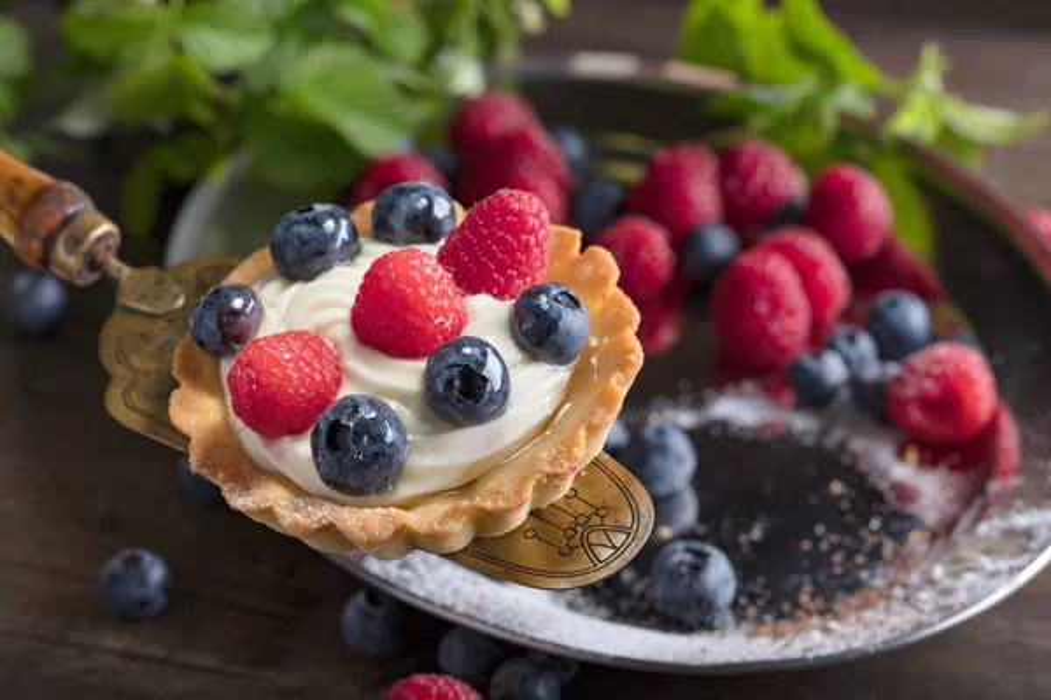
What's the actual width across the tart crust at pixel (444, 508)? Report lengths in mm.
73 mm
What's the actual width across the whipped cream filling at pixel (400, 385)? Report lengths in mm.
53 mm
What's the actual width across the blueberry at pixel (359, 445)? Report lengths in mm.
16 mm
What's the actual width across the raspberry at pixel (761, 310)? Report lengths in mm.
22 mm
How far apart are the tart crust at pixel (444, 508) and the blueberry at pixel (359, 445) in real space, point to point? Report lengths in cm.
1.8 cm
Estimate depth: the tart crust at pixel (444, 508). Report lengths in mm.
313 mm
